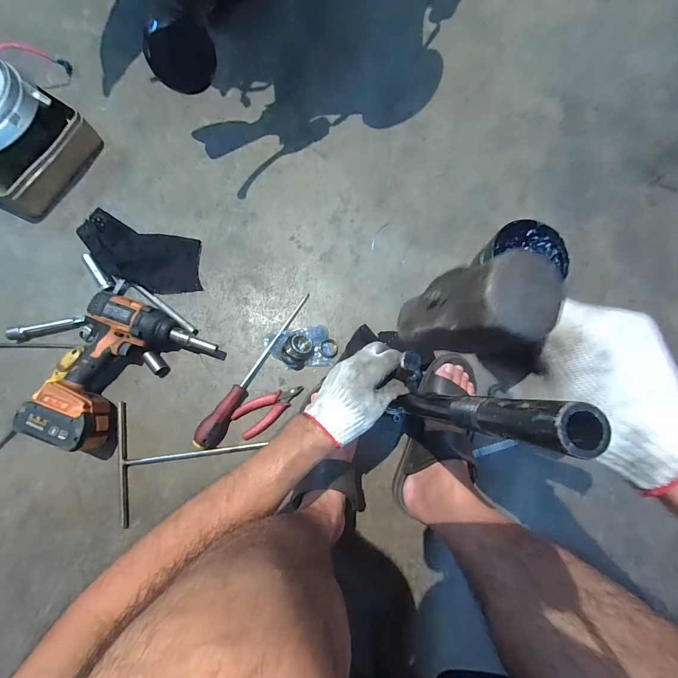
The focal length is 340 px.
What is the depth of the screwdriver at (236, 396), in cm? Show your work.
Edges: (306, 295), (203, 449)
True span across the view ≈ 31.4 cm
Span in the image = √((306 − 203)² + (449 − 295)²) = 185 px
Distance from the camera = focal length × true span ÷ span in the image = 340 × 31.4 ÷ 185 = 57.7 cm
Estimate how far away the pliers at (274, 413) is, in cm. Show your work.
Edges: (242, 438), (303, 387)
True span across the view ≈ 13.5 cm
Span in the image = √((303 − 242)² + (438 − 387)²) = 80 px
Distance from the camera = focal length × true span ÷ span in the image = 340 × 13.5 ÷ 80 = 57.4 cm
